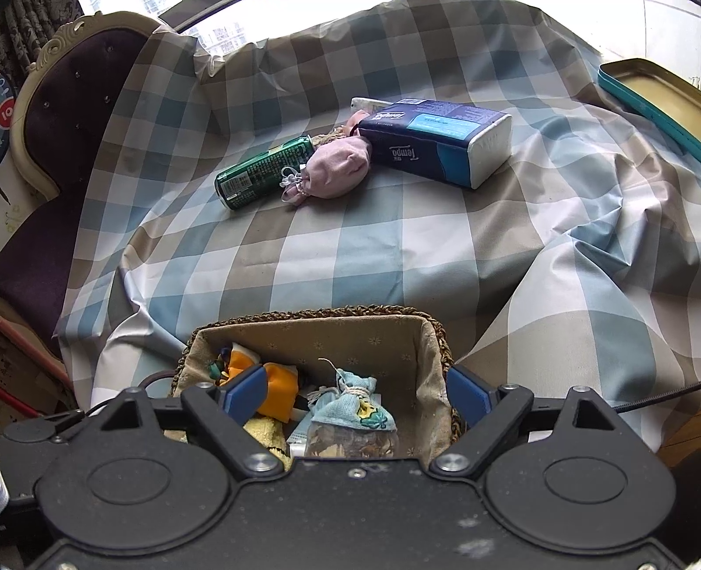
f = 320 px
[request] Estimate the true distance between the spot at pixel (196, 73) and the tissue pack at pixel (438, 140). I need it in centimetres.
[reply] Somewhere around 60.4 centimetres.
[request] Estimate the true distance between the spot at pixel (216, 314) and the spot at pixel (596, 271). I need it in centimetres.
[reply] Somewhere around 35.2 centimetres.
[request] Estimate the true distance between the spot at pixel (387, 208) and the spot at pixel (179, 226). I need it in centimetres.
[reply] Somewhere around 33.9 centimetres.
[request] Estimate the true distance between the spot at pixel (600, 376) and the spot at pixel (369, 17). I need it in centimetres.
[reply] Somewhere around 67.9 centimetres.
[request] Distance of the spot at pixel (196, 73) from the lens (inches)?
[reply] About 21.5 inches.
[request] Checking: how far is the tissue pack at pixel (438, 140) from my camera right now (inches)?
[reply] Estimated at 11.8 inches.
